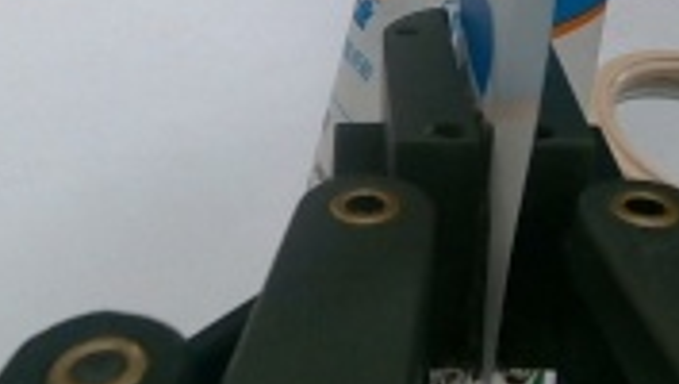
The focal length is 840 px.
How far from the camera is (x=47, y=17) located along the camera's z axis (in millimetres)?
407

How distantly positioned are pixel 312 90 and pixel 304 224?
0.312m

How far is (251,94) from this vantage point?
38.0cm

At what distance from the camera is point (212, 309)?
0.976 ft

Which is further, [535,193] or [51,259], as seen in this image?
[51,259]

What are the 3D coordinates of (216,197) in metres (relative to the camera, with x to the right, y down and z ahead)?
(-0.047, 0.001, 0.334)

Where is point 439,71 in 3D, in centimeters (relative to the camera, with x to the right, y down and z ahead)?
(1.2, -1.5, 10.1)

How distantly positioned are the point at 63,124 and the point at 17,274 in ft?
0.256

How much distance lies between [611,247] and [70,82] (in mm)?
340

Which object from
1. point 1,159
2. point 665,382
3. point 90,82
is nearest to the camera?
point 665,382

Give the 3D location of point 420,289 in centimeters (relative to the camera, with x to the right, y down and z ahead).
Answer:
(0.7, 0.8, 6.8)

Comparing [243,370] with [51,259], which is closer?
[243,370]

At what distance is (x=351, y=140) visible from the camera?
0.100 metres

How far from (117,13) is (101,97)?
0.215 feet

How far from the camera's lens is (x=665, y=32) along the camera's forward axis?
445 mm

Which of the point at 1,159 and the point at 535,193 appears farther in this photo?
the point at 1,159

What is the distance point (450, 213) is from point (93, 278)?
0.777 feet

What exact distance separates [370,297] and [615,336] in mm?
20

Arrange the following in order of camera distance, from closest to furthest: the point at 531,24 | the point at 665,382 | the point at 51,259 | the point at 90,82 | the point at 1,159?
1. the point at 665,382
2. the point at 531,24
3. the point at 51,259
4. the point at 1,159
5. the point at 90,82

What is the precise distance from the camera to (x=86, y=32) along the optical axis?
0.402 meters

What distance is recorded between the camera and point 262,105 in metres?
0.375

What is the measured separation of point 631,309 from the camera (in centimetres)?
6.5

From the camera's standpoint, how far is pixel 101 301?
29.6 centimetres
